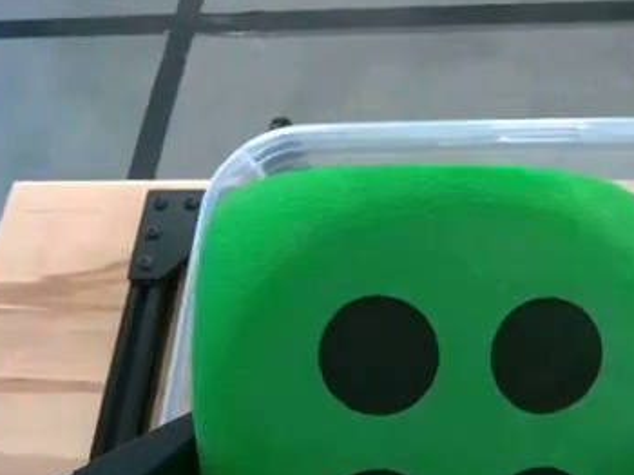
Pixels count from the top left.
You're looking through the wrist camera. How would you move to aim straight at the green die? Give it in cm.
Left by 0.3 cm; up by 1.6 cm.
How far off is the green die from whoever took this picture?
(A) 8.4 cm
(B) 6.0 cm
(A) 8.4 cm
